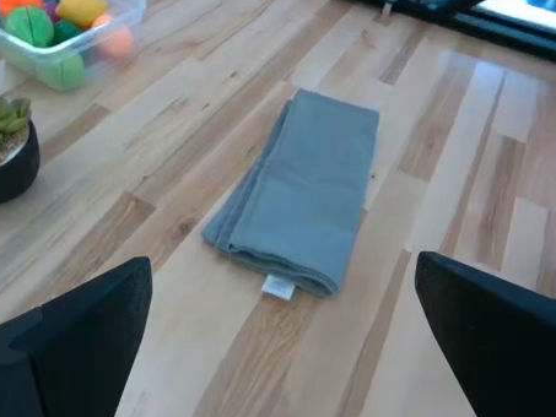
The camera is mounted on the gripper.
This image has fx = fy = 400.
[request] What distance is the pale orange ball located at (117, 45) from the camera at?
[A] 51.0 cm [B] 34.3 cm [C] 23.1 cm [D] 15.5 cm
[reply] [A] 51.0 cm
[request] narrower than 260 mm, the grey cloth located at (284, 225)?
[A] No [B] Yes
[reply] [B] Yes
